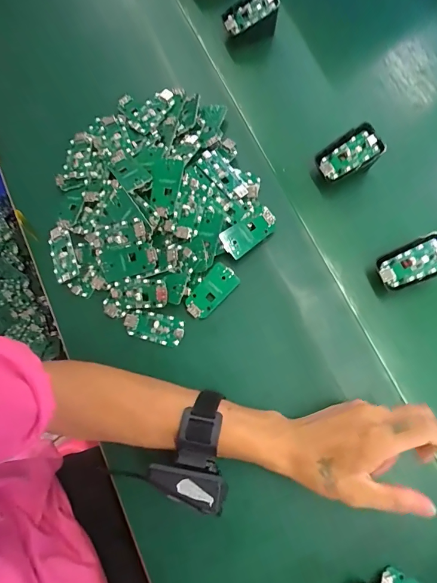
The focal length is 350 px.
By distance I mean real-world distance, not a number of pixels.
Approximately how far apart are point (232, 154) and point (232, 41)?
181 millimetres

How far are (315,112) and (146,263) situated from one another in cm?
46.3

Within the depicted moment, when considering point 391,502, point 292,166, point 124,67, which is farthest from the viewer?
point 292,166

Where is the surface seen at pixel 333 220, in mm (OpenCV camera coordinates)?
(282, -171, 871)

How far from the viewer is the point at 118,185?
39.4 cm

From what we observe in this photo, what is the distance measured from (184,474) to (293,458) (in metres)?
0.095

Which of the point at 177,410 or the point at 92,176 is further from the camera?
the point at 92,176

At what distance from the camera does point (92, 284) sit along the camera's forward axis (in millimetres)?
399

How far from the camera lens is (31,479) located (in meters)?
0.394

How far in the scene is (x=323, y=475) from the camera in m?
0.270

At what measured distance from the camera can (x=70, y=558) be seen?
374 mm

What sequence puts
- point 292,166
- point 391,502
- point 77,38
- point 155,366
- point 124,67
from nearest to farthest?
point 391,502, point 155,366, point 77,38, point 124,67, point 292,166

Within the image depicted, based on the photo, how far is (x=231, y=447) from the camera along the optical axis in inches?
11.76

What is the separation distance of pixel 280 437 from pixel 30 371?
0.701 ft

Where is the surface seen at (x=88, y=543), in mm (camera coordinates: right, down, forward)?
(-150, 291, 391)

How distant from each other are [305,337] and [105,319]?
0.218 m

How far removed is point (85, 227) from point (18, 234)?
1.582 feet

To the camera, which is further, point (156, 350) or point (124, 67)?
point (124, 67)

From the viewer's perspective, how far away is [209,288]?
38.2 cm

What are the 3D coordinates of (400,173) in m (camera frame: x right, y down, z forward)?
(0.442, -0.283, 0.864)

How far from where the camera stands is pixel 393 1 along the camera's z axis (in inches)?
26.56

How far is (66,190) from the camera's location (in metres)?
0.433
